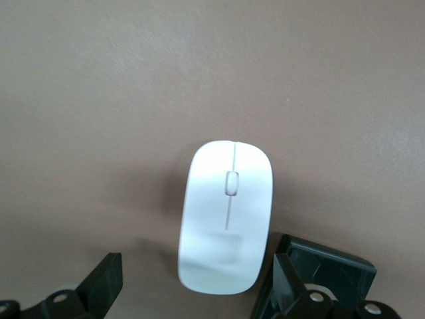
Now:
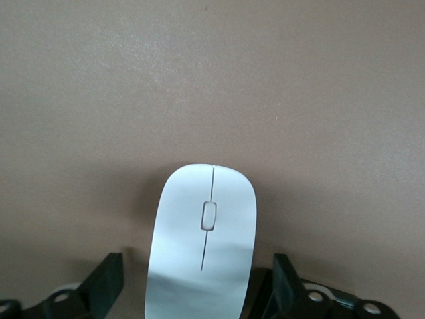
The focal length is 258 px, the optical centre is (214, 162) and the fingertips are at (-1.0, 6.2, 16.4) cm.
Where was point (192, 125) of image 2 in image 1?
[215, 108]
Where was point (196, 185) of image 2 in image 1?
[220, 157]
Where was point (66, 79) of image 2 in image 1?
[108, 71]
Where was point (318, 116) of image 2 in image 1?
[325, 97]
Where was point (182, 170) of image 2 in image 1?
[208, 145]
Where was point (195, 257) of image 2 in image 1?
[220, 219]
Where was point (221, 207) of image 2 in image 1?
[242, 176]
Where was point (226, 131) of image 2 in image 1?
[244, 112]
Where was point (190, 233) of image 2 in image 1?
[216, 200]
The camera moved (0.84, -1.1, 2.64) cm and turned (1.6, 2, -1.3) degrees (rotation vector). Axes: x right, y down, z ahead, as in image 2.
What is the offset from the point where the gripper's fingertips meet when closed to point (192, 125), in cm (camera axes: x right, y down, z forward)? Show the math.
In image 1: (215, 108)
Lens distortion: small
Without the rotation = (215, 108) rotated by (-1.6, -2, 1.3) degrees = (207, 115)
Parallax in x = 207 - 192 = 15 px
Pixels from centre = 207 - 214 = -7 px
Depth = (focal length * move right - pixels from centre * move ahead) / parallax = (258 * 0.84 - (-7) * 2.64) / 15 = (216.72 - (-18.48)) / 15 = 235.2 / 15 = 15.7 cm
Right of the camera = (x - centre x) * depth / focal length = (192 - 214) * 15.7 / 258 = -1.3 cm
Down from the camera = (y - centre y) * depth / focal length = (125 - 162) * 15.7 / 258 = -2.3 cm
From the fingertips = (right, down, depth) - fingertips = (-1.3, -2.3, 15.7) - (-1.0, 6.2, 16.4) = (-0.3, -8.5, -0.7) cm
Would closing now pinch that exact spot? no
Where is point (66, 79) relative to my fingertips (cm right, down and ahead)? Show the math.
In image 1: (108, 71)
Lens distortion: small
Without the rotation = (108, 71) rotated by (-1.6, -2, 1.3) degrees = (100, 75)
Parallax in x = 100 - 66 = 34 px
Pixels from centre = 100 - 214 = -114 px
Depth = (focal length * move right - pixels from centre * move ahead) / parallax = (258 * 0.84 - (-114) * 2.64) / 34 = (216.72 - (-300.96)) / 34 = 517.68 / 34 = 15.2 cm
Right of the camera = (x - centre x) * depth / focal length = (66 - 214) * 15.2 / 258 = -8.7 cm
Down from the camera = (y - centre y) * depth / focal length = (79 - 162) * 15.2 / 258 = -4.9 cm
From the fingertips = (right, down, depth) - fingertips = (-8.7, -4.9, 15.2) - (-1.0, 6.2, 16.4) = (-7.7, -11.1, -1.2) cm
Would closing now pinch that exact spot? no
